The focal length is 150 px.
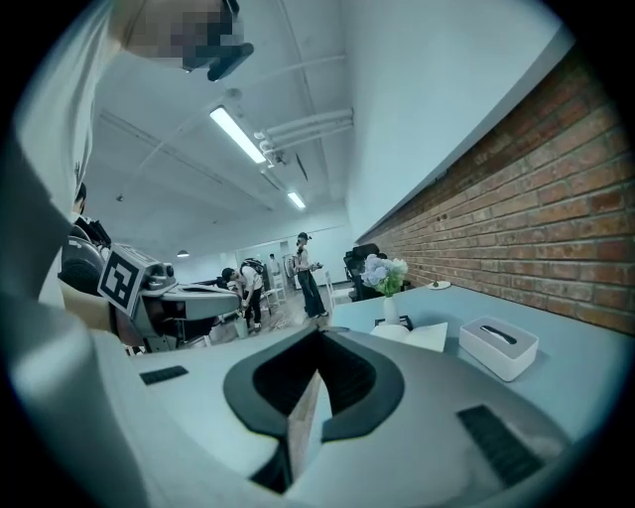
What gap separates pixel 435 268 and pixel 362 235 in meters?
2.18

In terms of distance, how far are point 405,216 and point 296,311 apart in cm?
285.4

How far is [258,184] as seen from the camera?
11.064ft

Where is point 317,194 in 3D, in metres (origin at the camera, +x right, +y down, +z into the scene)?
(-0.047, -1.795, 4.444)

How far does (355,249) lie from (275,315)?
2.44 metres

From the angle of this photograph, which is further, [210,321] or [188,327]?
[210,321]

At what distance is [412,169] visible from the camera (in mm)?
754

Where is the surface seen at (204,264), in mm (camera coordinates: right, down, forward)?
(-4119, 410, 4612)

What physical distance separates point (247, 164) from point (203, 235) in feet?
12.25

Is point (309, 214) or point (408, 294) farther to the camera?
point (309, 214)

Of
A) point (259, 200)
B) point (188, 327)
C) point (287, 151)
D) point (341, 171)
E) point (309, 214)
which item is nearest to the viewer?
point (188, 327)

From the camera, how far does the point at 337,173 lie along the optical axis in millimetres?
3236

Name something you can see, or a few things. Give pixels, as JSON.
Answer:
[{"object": "brick wall", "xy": [536, 227]}]

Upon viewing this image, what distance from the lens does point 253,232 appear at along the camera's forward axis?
4.90 m

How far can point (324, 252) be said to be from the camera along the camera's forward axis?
4679mm

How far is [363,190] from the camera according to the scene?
6.781ft

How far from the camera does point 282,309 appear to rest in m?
3.50

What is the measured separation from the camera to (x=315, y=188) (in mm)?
3921
